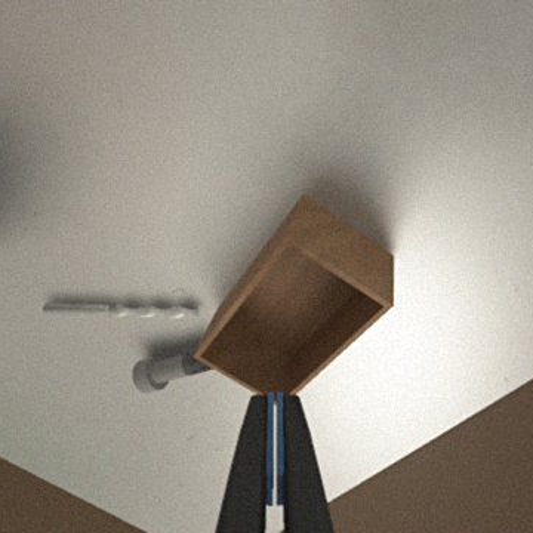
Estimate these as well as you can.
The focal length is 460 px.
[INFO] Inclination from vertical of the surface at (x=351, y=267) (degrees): 1°
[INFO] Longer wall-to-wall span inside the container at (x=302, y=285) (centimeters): 6.2cm
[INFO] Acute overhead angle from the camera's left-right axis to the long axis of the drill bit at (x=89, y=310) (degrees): 9°
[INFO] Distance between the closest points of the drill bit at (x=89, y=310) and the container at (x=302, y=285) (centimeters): 0.8cm
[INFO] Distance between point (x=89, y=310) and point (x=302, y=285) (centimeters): 9.7cm
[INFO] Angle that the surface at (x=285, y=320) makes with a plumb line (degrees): 90°
